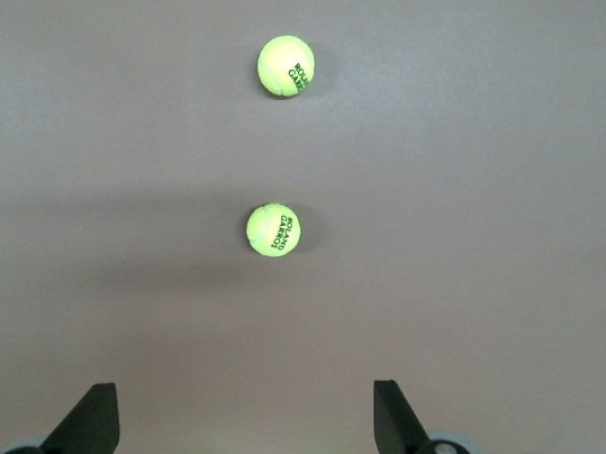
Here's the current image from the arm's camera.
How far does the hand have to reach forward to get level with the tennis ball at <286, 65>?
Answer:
36.1 centimeters
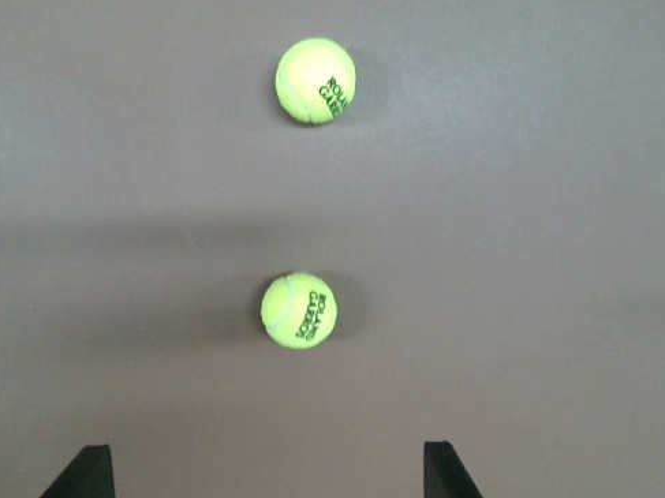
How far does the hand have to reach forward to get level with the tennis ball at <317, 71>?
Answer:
28.1 centimeters
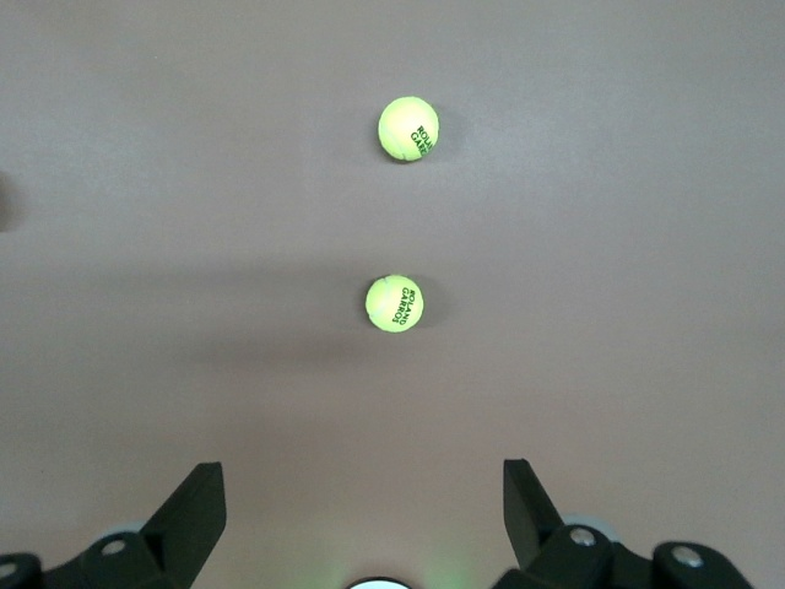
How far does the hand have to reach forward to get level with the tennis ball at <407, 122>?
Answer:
37.4 centimeters
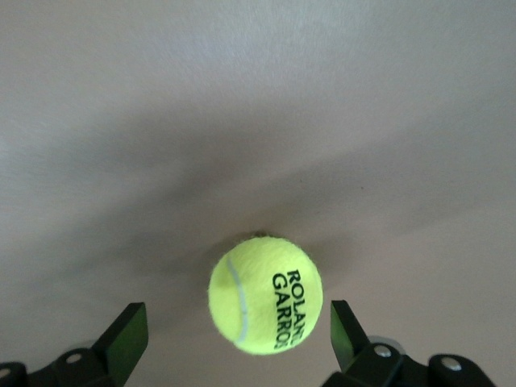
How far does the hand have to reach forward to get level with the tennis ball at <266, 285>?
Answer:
0.7 centimeters
